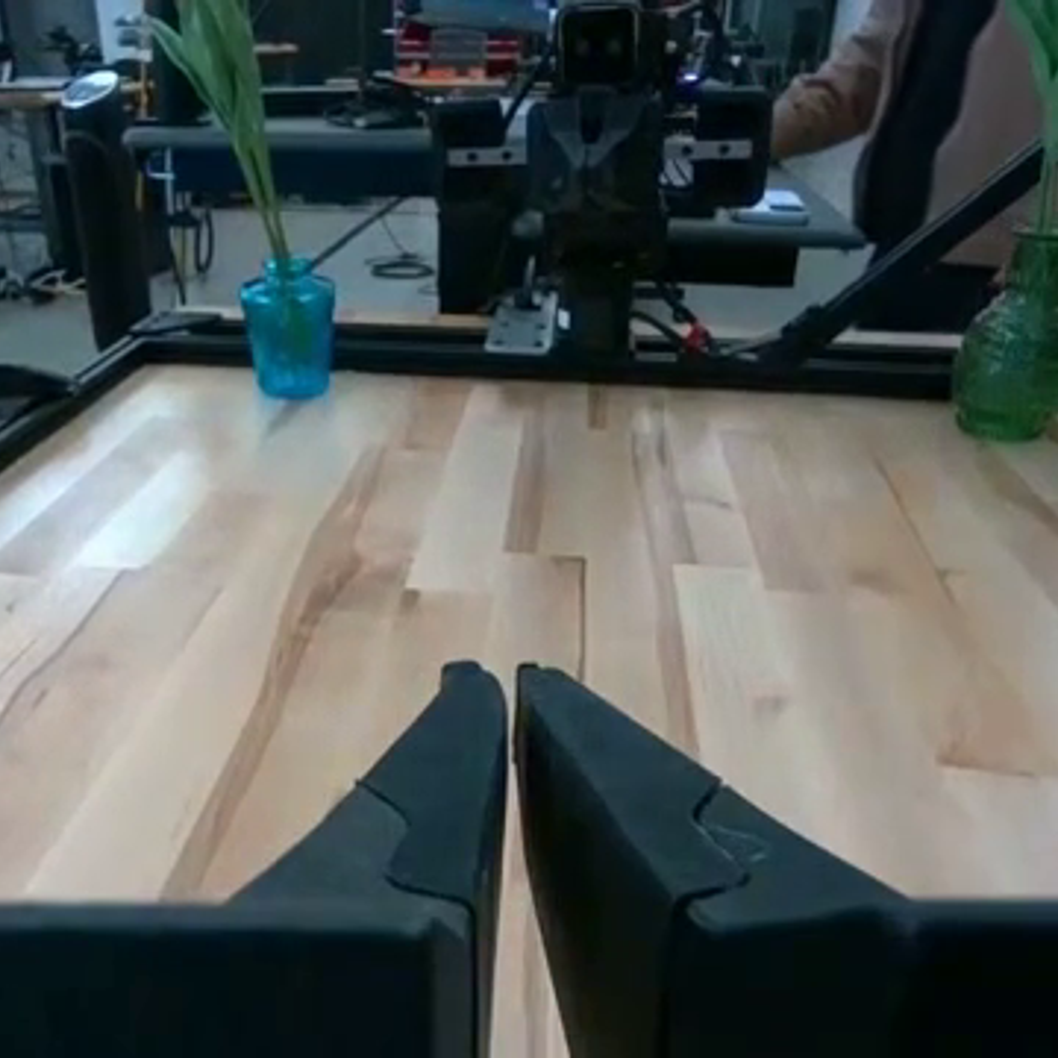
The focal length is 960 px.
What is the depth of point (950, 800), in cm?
33.6
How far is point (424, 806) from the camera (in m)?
0.07
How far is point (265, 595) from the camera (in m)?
0.46
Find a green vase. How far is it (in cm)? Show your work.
Position in the image: (1021, 348)
Edges: (1009, 438), (1032, 234)
Size in pixels = √((1032 - 1009)² + (438 - 234)²) = 205 px
True size ≈ 13.2 cm
Depth = focal length × true size / size in pixels = 960 × 13.2 / 205 = 61.8 cm
